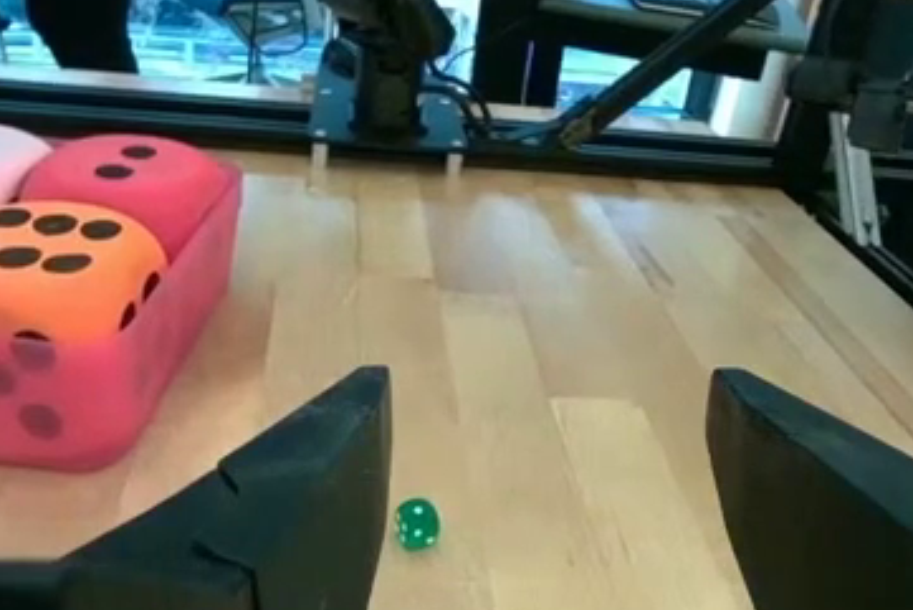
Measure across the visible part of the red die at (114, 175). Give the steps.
Real size ≈ 8.2 cm
Edge pixels: (56, 151), (205, 213)
Size in the image = √((205 - 56)² + (213 - 151)²) = 161 px
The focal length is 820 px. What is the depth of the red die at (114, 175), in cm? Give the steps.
Depth = focal length × real size / size in the image = 820 × 8.2 / 161 = 41.8 cm
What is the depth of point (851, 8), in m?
0.678
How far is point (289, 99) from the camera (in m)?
0.740
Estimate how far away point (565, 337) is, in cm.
47.5
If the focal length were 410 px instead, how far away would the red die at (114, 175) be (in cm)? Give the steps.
Depth = focal length × real size / size in the image = 410 × 8.2 / 161 = 20.9 cm
